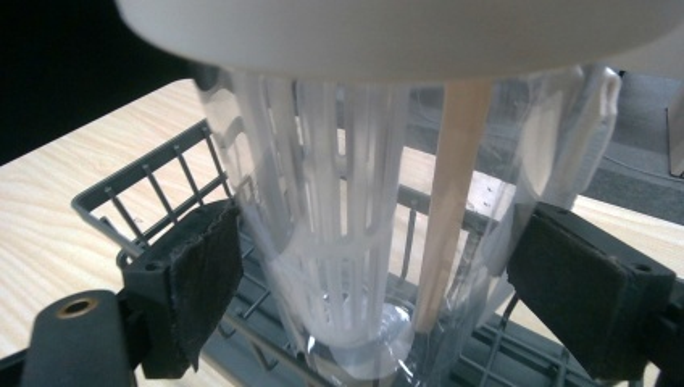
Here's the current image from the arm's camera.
**Question:** From where the camera sits, does the point at (x=647, y=228) lie nearer than the point at (x=623, y=341)?
[A] No [B] Yes
**Answer:** [A] No

**Question:** How far is the point at (x=620, y=218) from where the picture was taken?
[A] 27.3 cm [B] 57.5 cm
**Answer:** [A] 27.3 cm

**Question:** How far off is the point at (x=116, y=282) from whoever took this picture?
[A] 24.4 cm [B] 12.1 cm
**Answer:** [A] 24.4 cm

**Question:** How much extra distance from the camera does the point at (x=115, y=276) have compared with the point at (x=586, y=324)?
[A] 17.8 cm [B] 29.2 cm
**Answer:** [A] 17.8 cm

**Question:** Quick one: depth of the point at (x=220, y=249)?
[A] 12.3 cm [B] 8.1 cm [C] 5.3 cm [D] 18.7 cm
**Answer:** [B] 8.1 cm

